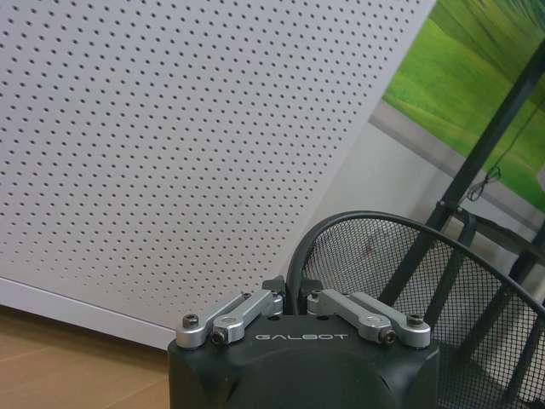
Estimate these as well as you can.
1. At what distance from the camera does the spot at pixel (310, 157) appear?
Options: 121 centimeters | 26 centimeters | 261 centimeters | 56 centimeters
56 centimeters
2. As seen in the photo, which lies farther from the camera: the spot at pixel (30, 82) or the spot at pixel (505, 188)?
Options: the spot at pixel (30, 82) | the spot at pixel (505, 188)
the spot at pixel (505, 188)
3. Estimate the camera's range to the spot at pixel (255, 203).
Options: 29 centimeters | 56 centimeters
56 centimeters
